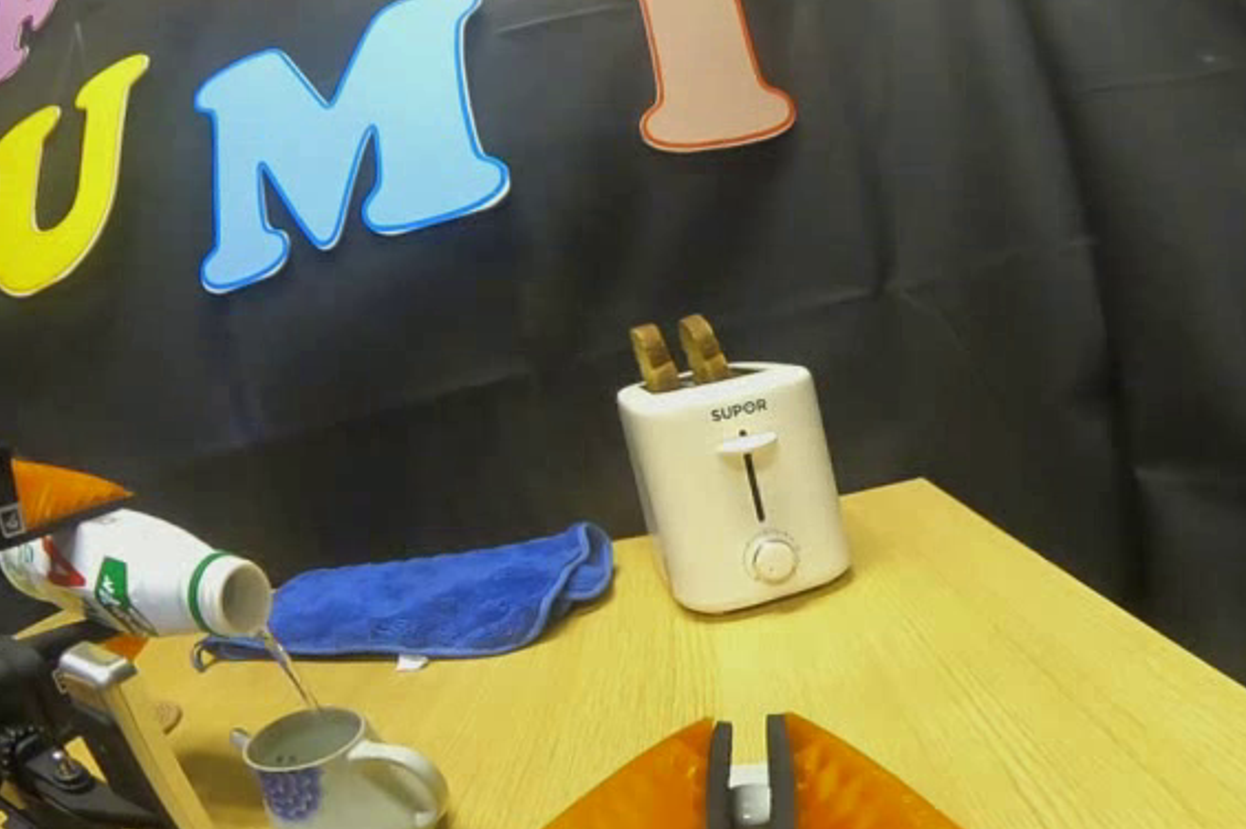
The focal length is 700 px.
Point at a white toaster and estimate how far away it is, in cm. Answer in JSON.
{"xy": [728, 444], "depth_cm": 43.1}
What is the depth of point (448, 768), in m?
0.293
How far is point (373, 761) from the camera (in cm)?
21.3
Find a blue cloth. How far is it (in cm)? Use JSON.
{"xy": [464, 605], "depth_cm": 47.1}
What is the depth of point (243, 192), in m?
0.588
